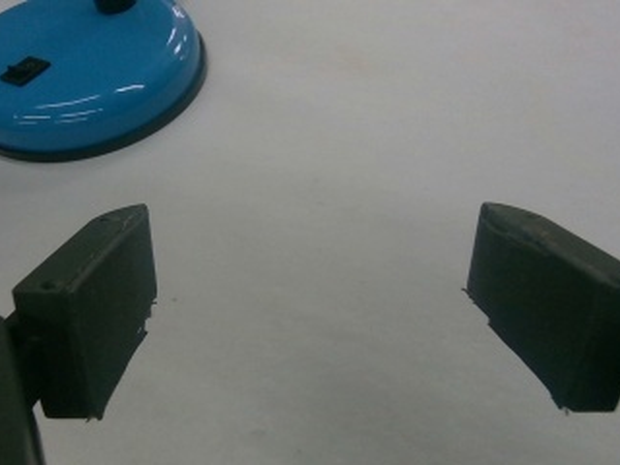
Camera distance of the point at (179, 295), in millimeters? Use a full sentence.
The point at (179, 295) has a depth from the camera of 163 millimeters.
What depth would a depth sensor at the camera report for the point at (310, 76), in millimeters? Use a full sentence.
From the lens, the point at (310, 76) is about 246 millimeters away.
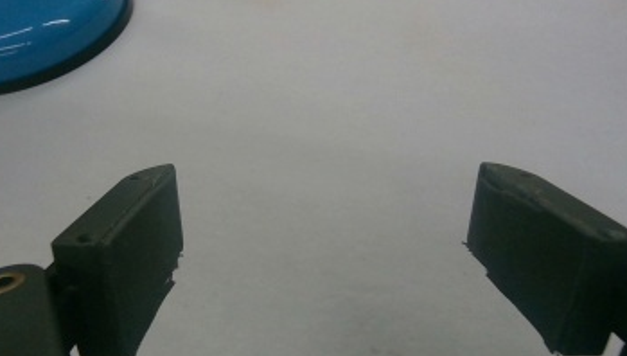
Camera distance of the point at (543, 315), in millimeters? Use a full sentence.
The point at (543, 315) has a depth from the camera of 78 millimeters.
What depth would a depth sensor at the camera report for the point at (342, 245), in millimeters? Use a full sentence.
From the lens, the point at (342, 245) is about 155 millimeters away.
